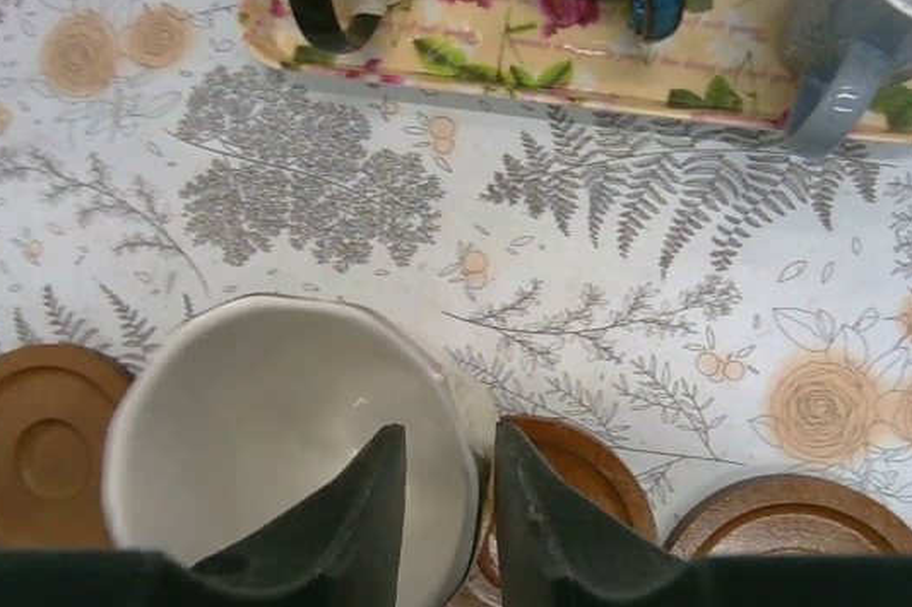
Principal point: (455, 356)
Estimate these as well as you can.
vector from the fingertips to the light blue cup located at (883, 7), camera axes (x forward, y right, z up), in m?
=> (0.033, 0.119, 0.115)
